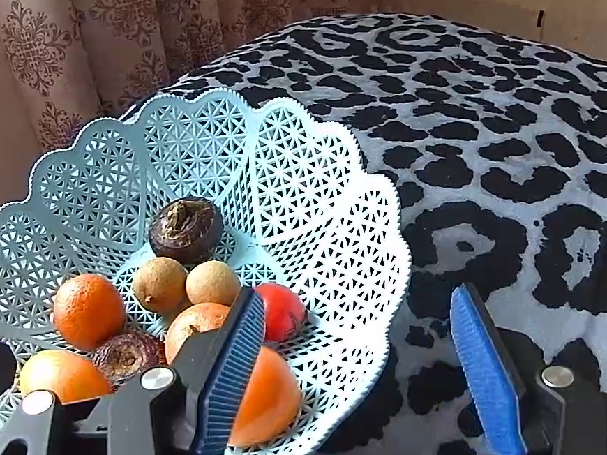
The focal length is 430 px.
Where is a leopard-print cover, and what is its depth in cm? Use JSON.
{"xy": [605, 178], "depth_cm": 26.3}
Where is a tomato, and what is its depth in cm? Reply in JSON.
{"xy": [282, 312], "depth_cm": 18.1}
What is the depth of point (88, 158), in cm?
22.0
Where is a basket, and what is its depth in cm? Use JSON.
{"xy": [291, 178], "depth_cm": 23.5}
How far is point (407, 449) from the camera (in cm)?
15.2
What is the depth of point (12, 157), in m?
0.533
